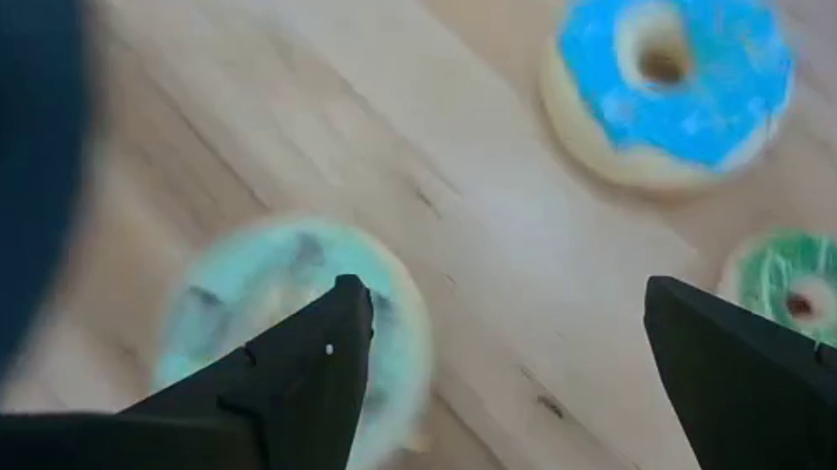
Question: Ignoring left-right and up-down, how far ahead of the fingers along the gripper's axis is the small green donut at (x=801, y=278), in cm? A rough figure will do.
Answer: 5 cm.

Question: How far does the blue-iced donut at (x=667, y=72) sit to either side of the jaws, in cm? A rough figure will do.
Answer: Right 6 cm.

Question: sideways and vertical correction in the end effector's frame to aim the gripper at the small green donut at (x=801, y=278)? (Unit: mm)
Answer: Right 95 mm and down 24 mm.

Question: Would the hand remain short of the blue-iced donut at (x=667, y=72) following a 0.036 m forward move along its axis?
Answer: Yes.

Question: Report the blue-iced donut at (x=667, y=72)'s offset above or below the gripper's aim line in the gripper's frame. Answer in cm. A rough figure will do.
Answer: Up 3 cm.

